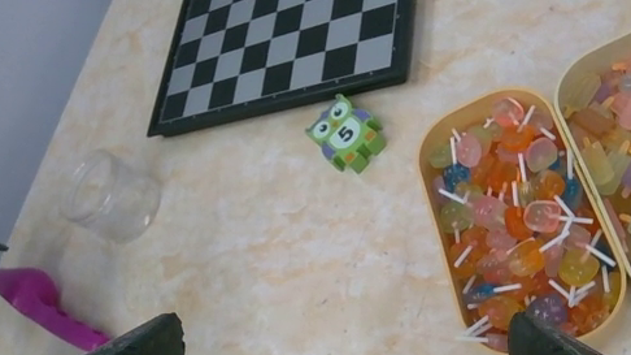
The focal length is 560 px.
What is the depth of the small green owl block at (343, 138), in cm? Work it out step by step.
Physical span: about 5.3 cm
Endpoints: (325, 157), (368, 113)
Apparent span = sqrt((368 - 325)^2 + (157 - 113)^2) = 62 px
Distance from the camera = focal length * physical span / apparent span = 560 * 5.3 / 62 = 47.9 cm
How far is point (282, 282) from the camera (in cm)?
48.8
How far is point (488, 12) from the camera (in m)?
0.485
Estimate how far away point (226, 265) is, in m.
0.528
